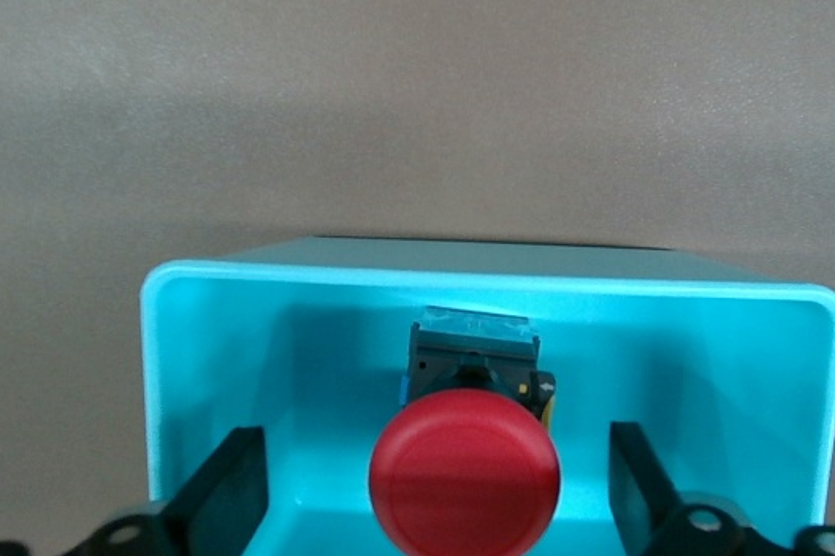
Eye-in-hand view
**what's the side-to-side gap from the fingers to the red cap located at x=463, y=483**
0.3 inches right.

